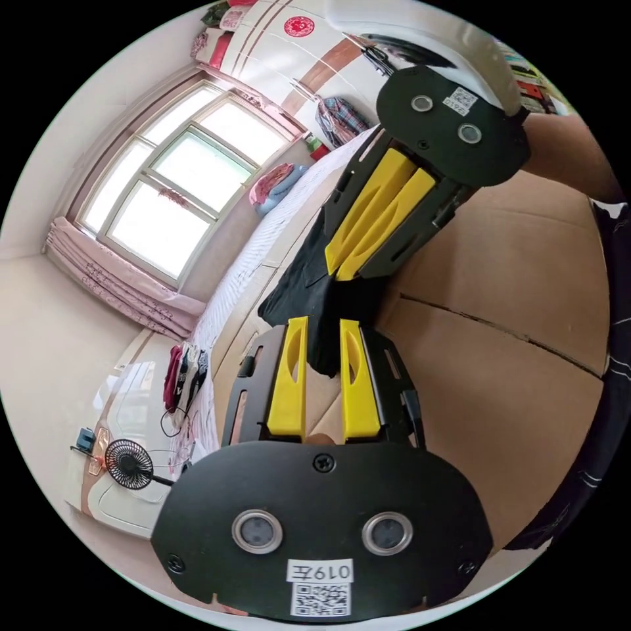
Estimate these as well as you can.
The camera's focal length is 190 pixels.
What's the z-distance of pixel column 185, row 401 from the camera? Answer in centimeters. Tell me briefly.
The camera sees pixel column 185, row 401 at a depth of 83 cm.
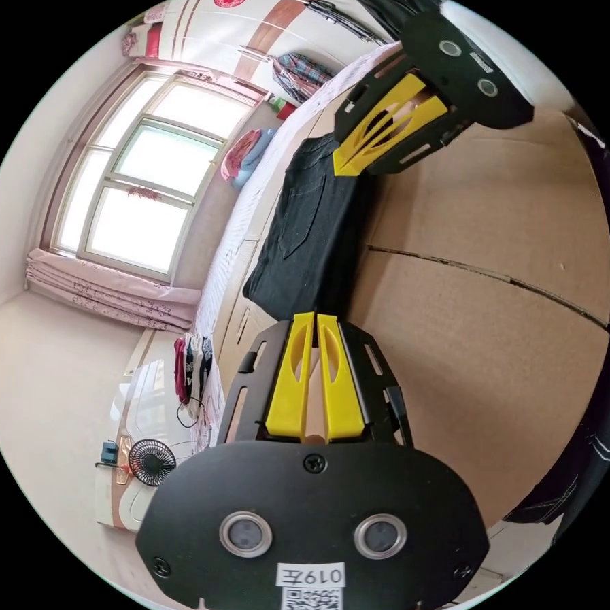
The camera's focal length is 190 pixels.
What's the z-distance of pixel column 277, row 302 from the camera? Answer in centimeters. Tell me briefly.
The camera sees pixel column 277, row 302 at a depth of 33 cm.
